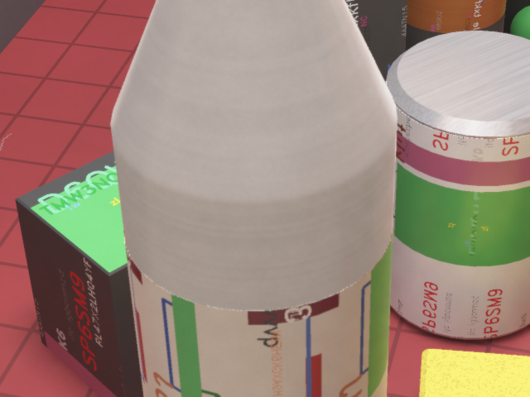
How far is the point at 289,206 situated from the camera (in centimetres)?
31.4

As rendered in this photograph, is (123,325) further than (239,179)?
Yes

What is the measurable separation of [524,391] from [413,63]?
0.437ft

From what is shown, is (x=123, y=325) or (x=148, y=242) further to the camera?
(x=123, y=325)

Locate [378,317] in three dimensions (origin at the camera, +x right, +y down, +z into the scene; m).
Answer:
(0.032, 0.033, 0.362)

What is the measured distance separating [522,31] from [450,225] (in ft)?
0.764

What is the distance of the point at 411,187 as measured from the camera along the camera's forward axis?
0.500m

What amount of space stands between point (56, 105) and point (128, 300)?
0.243m

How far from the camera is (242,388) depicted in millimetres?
352

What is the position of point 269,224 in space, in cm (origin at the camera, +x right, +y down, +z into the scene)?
(0.1, 0.6, 31.7)

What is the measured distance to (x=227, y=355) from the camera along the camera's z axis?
1.132 ft

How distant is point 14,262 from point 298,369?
268mm

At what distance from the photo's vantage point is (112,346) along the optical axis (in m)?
0.485

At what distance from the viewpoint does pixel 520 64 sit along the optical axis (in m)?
0.501

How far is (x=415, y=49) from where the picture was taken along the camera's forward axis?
513 millimetres

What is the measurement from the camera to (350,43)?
0.319 metres

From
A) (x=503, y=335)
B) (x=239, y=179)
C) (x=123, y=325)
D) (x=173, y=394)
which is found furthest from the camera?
(x=503, y=335)

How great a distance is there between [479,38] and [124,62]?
263 mm

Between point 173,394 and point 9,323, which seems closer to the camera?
point 173,394

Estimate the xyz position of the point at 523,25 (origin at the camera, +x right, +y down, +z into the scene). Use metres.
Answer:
(0.140, -0.094, 0.697)

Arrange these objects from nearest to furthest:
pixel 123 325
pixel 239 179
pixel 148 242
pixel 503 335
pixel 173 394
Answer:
pixel 239 179
pixel 148 242
pixel 173 394
pixel 123 325
pixel 503 335

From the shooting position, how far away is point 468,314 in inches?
20.61

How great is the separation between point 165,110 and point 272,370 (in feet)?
0.263
